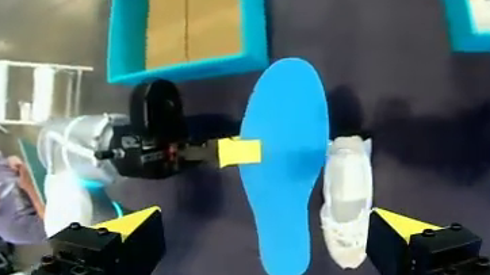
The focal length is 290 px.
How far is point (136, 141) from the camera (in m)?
0.293
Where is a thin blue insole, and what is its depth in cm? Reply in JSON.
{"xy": [288, 111], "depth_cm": 27.4}
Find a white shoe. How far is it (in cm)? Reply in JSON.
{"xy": [348, 182], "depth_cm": 50.9}
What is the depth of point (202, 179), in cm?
68.4
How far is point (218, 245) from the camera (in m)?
0.667
